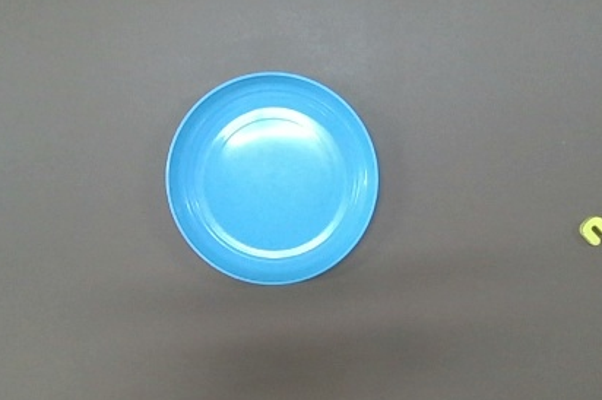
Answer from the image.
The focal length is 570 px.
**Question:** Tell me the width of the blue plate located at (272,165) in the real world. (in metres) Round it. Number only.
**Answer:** 0.20

